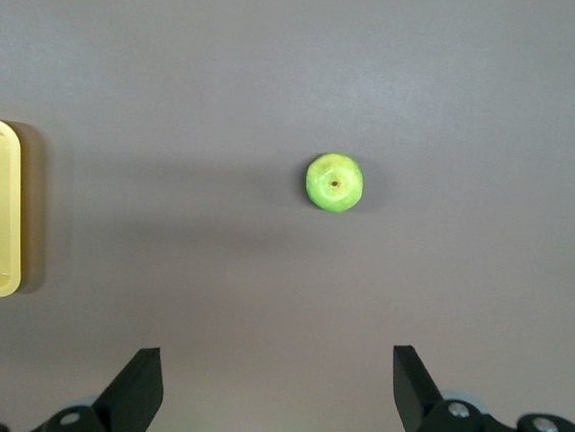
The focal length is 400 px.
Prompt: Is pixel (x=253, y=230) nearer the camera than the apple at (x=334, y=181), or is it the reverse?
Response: the apple at (x=334, y=181)

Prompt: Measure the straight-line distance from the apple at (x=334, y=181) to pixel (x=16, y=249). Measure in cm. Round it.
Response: ~47 centimeters

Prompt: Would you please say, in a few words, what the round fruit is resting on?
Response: A plain grey surface

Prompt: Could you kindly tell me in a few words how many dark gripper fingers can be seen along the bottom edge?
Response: Two gripper fingers

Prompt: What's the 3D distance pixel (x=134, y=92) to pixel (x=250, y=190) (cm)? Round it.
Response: ~21 centimeters

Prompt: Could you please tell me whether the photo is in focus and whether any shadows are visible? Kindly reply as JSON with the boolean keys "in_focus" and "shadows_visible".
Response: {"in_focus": true, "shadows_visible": true}

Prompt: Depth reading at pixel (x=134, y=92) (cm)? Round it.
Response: ~56 centimeters

